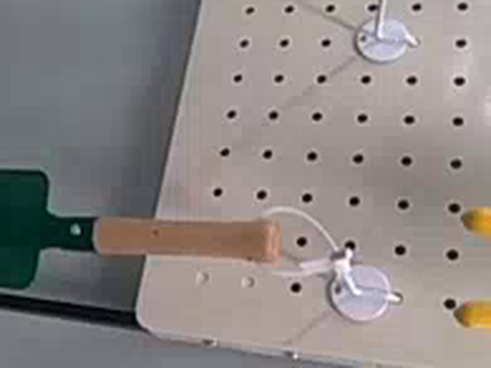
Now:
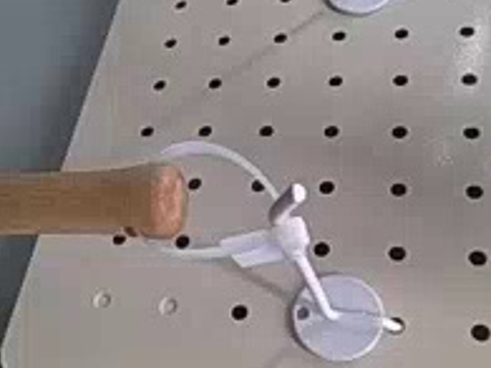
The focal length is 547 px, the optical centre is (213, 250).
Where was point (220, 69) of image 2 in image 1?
[277, 103]
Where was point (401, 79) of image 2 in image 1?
[410, 118]
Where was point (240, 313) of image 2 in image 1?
[296, 288]
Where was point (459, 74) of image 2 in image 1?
[451, 116]
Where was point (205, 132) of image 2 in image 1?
[267, 154]
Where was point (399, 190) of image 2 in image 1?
[403, 205]
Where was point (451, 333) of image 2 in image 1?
[432, 304]
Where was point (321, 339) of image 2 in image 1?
[349, 307]
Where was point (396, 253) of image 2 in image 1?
[400, 249]
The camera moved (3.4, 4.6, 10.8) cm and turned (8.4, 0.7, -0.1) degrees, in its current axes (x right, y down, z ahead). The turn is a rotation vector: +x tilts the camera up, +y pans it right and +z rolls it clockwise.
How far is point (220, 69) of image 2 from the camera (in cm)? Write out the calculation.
In image 1: (277, 103)
Lens distortion: small
With the camera's turn undone = (277, 103) rotated by (-8.4, -0.7, 0.1) degrees = (269, 187)
Parallax in y = 187 - 69 = 118 px
Pixels from centre = 187 - 250 = -63 px
Depth = (focal length × move down - pixels from centre × move ahead) / parallax = (547 × 4.6 - (-63) × 10.8) / 118 = (2516.2 - (-680.4)) / 118 = 3196.6 / 118 = 27.1 cm
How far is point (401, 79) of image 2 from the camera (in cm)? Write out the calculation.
In image 1: (410, 118)
Lens distortion: small
With the camera's turn undone = (410, 118) rotated by (-8.4, -0.7, 0.1) degrees = (398, 201)
Parallax in y = 201 - 79 = 122 px
Pixels from centre = 201 - 250 = -49 px
Depth = (focal length × move down - pixels from centre × move ahead) / parallax = (547 × 4.6 - (-49) × 10.8) / 122 = (2516.2 - (-529.2)) / 122 = 3045.4 / 122 = 25.0 cm
